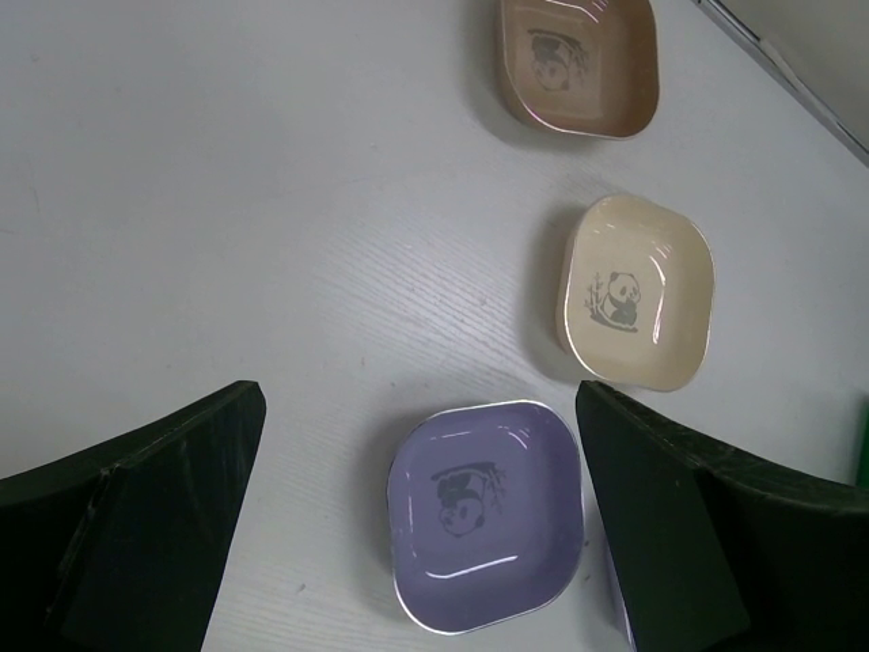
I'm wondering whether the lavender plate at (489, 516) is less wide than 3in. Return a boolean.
False
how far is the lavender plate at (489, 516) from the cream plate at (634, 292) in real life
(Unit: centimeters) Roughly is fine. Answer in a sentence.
Between the cream plate at (634, 292) and the lavender plate at (489, 516), the distance is 22cm.
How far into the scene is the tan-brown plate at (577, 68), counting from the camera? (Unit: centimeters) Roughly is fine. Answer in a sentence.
Looking through the camera, the tan-brown plate at (577, 68) is about 43cm away.
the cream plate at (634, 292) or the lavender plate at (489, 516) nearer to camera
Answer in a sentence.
Depth-wise, of the cream plate at (634, 292) and the lavender plate at (489, 516), the nearer is the lavender plate.
